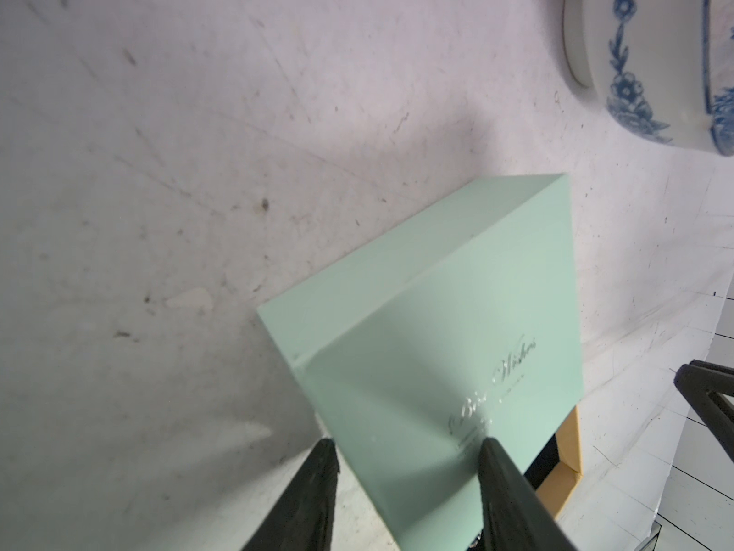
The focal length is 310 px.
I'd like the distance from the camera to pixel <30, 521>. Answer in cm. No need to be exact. Pixel <30, 521> sits about 7 cm away.
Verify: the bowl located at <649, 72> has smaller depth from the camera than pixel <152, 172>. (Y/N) N.
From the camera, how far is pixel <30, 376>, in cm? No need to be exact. I'd estimate 7 cm.
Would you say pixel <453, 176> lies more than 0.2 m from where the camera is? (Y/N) N.
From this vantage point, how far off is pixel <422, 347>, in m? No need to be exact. Around 0.07 m.
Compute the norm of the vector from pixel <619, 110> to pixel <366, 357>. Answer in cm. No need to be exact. 13 cm or so.
